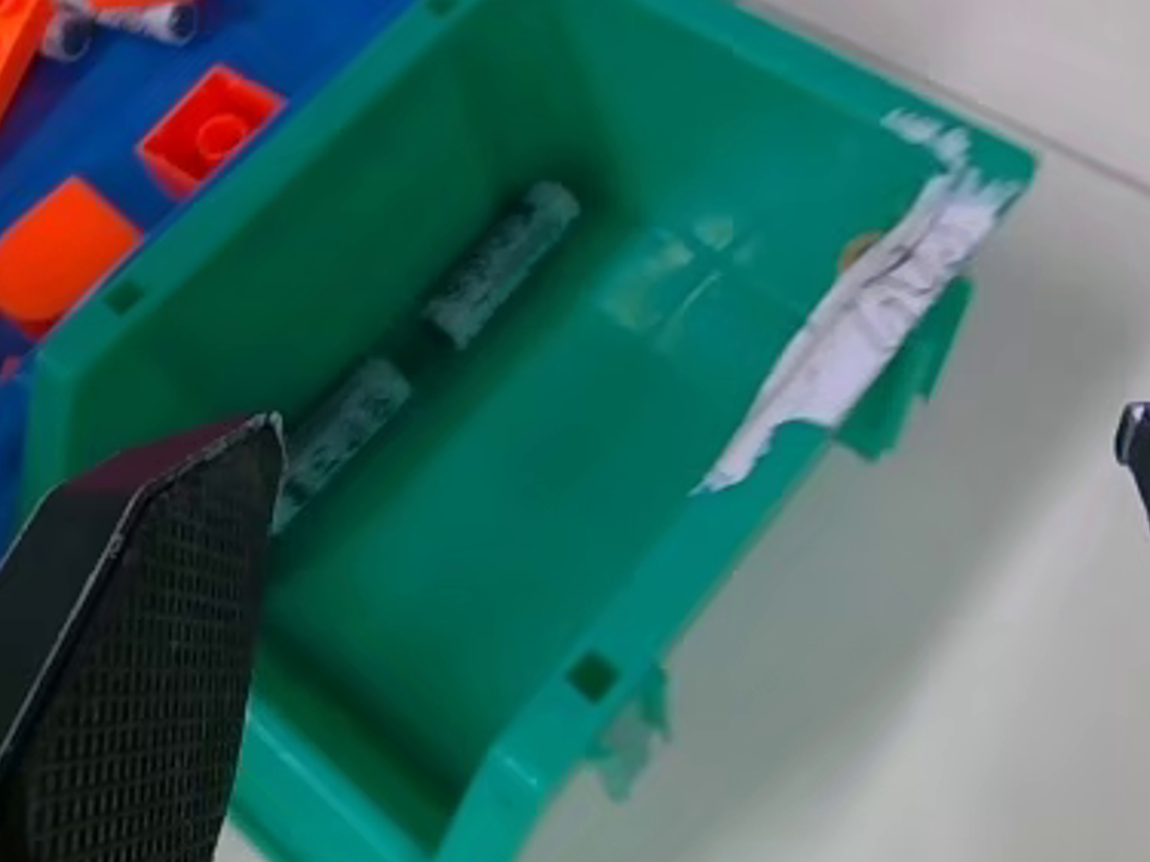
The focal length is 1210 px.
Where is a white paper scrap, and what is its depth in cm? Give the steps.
Location: (866, 314)
Opposite edges: (820, 306), (890, 361)
Size in pixels = sqrt((890 - 820)**2 + (361 - 306)**2) = 89 px
True size ~ 1.5 cm
Distance from the camera = focal length * true size / size in pixels = 1210 * 1.5 / 89 = 20.4 cm
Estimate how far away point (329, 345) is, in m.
0.266
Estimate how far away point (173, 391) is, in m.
0.233
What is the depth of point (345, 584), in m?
0.262
